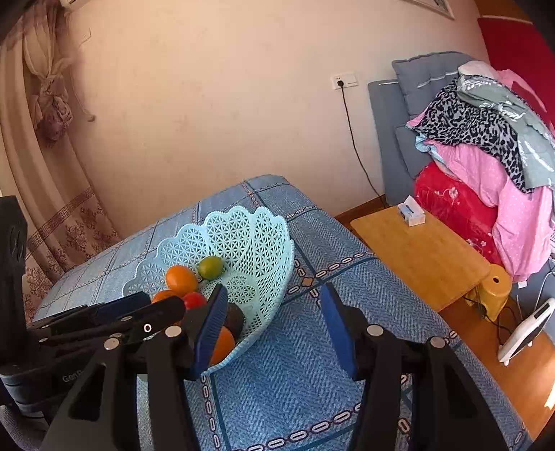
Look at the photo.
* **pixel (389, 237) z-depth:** 85.4cm
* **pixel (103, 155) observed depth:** 86.8cm
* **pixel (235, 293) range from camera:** 22.7cm
